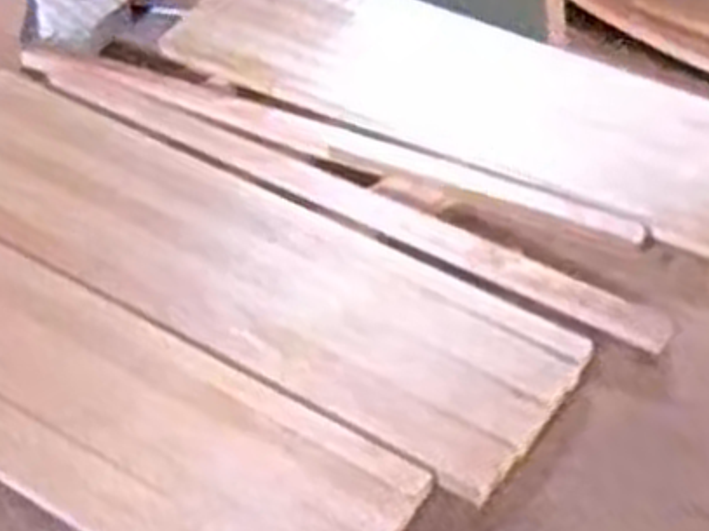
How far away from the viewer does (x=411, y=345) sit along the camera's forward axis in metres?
1.041

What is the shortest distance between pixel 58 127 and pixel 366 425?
0.381 meters

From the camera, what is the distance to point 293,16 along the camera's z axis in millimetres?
1314

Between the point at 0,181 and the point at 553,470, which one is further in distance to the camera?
the point at 0,181

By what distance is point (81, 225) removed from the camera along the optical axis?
1104 millimetres

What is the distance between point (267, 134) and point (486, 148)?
19.0cm

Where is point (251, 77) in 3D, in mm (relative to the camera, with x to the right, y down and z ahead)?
(-93, -171, 1260)

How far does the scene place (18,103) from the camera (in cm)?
117.1

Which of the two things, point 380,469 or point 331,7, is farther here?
point 331,7

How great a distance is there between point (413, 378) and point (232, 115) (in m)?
0.329

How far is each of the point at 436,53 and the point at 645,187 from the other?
25.7cm

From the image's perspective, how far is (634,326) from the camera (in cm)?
108.3

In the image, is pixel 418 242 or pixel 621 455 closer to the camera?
pixel 621 455

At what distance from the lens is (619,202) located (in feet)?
3.847

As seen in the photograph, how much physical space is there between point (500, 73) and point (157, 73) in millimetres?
316

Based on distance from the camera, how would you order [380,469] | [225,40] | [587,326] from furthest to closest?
1. [225,40]
2. [587,326]
3. [380,469]

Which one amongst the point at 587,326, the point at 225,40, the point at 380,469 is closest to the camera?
the point at 380,469

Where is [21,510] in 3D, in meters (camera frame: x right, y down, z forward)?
(-0.226, 0.167, 0.948)

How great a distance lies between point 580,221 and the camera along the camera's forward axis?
1.157 m

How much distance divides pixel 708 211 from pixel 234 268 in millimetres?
398

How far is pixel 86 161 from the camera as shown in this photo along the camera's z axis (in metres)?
1.146

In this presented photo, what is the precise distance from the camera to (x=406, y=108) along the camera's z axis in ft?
4.108

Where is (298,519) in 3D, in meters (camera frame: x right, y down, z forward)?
(-0.038, 0.171, 0.947)
